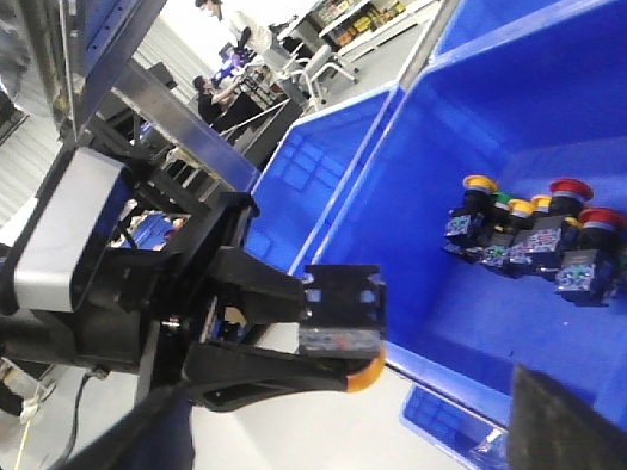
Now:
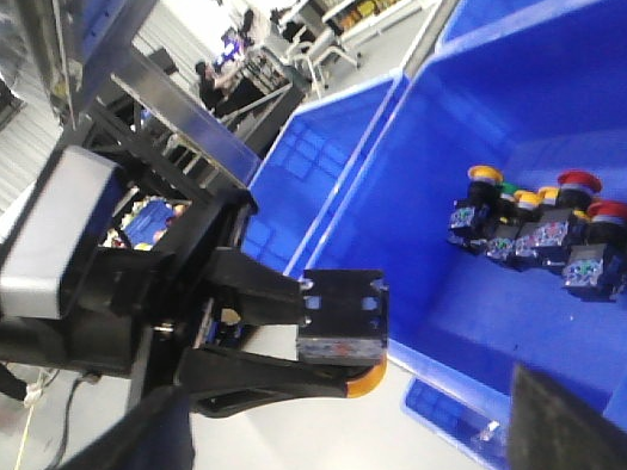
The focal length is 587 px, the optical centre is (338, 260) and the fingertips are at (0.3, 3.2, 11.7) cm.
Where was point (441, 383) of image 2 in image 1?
[438, 383]
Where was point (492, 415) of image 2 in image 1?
[490, 414]
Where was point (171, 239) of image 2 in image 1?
[174, 238]
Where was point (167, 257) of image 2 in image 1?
[173, 255]
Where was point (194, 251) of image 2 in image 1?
[198, 251]
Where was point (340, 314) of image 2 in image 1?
[340, 306]
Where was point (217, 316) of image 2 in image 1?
[221, 314]
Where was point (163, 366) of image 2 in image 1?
[170, 360]
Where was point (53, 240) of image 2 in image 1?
[65, 236]
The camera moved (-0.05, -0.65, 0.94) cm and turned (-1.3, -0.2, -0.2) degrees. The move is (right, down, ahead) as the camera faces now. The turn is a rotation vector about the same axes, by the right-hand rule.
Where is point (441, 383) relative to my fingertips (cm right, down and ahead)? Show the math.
Match in image 1: (438, 383)
Lens distortion: small
Corrected for the turn = (438, 383) rotated by (1.3, 0.2, 0.2) degrees = (439, 370)
Shift in y = 370 - 383 = -13 px
Pixels from centre = 370 - 260 = 110 px
Depth = (focal length * move down - pixels from centre * move ahead) / shift = (587 * (-0.65) - 110 * 0.94) / (-13) = (-381.55 - 103.4) / (-13) = -484.95 / (-13) = 37.3 cm
Right of the camera = (x - centre x) * depth / focal length = (441 - 338) * 37.3 / 587 = 6.5 cm
Down from the camera = (y - centre y) * depth / focal length = (383 - 260) * 37.3 / 587 = 7.8 cm
From the fingertips = (right, down, depth) - fingertips = (6.5, 7.8, 37.3) - (0.3, 3.2, 11.7) = (6.2, 4.6, 25.6) cm
Is that point where the fingertips would close? no
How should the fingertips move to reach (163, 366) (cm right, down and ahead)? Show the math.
Match in image 1: (170, 360)
Lens distortion: small, but the parallax is too slight for a reliable depth
Depth by eye ~ 26.8 cm
Right of the camera = (x - centre x) * depth / focal length = (163 - 338) * 26.8 / 587 = -8.0 cm
Down from the camera = (y - centre y) * depth / focal length = (366 - 260) * 26.8 / 587 = 4.8 cm
From the fingertips = (right, down, depth) - fingertips = (-8.0, 4.8, 26.8) - (0.3, 3.2, 11.7) = (-8.3, 1.6, 15.1) cm
Is that point where the fingertips would close? no
